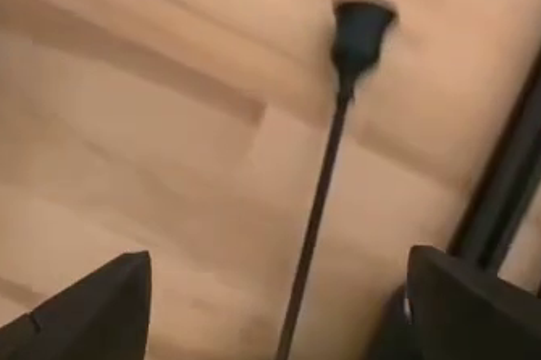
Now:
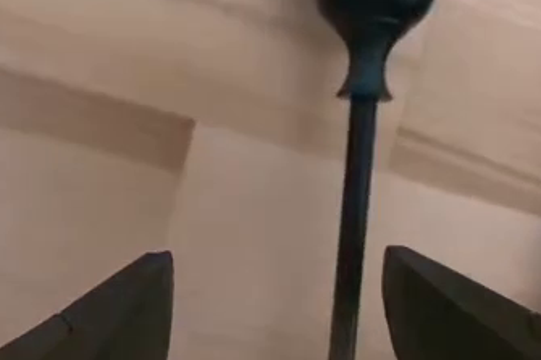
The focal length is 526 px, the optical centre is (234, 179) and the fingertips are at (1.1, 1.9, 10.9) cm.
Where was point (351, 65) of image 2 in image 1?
[340, 86]
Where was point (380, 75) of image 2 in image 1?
[350, 88]
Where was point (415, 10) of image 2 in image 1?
[366, 62]
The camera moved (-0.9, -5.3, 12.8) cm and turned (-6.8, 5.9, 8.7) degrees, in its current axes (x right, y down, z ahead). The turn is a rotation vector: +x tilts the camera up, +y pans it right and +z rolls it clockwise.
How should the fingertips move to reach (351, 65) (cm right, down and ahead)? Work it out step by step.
Same point in image 1: (340, 86)
Lens distortion: small
Corrected for the turn = (340, 86) rotated by (6.8, -5.9, -8.7) degrees = (267, 11)
Disparity in x = 267 − 351 = -84 px
Pixels from centre = 267 − 234 = 33 px
Depth = (focal length × move right − pixels from centre × move ahead) ÷ disparity = (526 × (-0.9) − 33 × 12.8) ÷ (-84) = (-473.4 − 422.4) ÷ (-84) = -895.8 ÷ (-84) = 10.7 cm
Right of the camera = (x − centre x) × depth ÷ focal length = (351 − 234) × 10.7 ÷ 526 = 2.4 cm
Down from the camera = (y − centre y) × depth ÷ focal length = (65 − 179) × 10.7 ÷ 526 = -2.3 cm
From the fingertips = (right, down, depth) − fingertips = (2.4, -2.3, 10.7) − (1.1, 1.9, 10.9) = (1.3, -4.2, -0.2) cm
Between the fingers? no
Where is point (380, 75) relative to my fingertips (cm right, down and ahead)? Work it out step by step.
Same point in image 1: (350, 88)
Lens distortion: small
Corrected for the turn = (350, 88) rotated by (6.8, -5.9, -8.7) degrees = (277, 11)
Disparity in x = 277 − 380 = -103 px
Pixels from centre = 277 − 234 = 43 px
Depth = (focal length × move right − pixels from centre × move ahead) ÷ disparity = (526 × (-0.9) − 43 × 12.8) ÷ (-103) = (-473.4 − 550.4) ÷ (-103) = -1023.8 ÷ (-103) = 9.9 cm
Right of the camera = (x − centre x) × depth ÷ focal length = (380 − 234) × 9.9 ÷ 526 = 2.7 cm
Down from the camera = (y − centre y) × depth ÷ focal length = (75 − 179) × 9.9 ÷ 526 = -2.0 cm
From the fingertips = (right, down, depth) − fingertips = (2.7, -2.0, 9.9) − (1.1, 1.9, 10.9) = (1.6, -3.9, -1.0) cm
Between the fingers? no
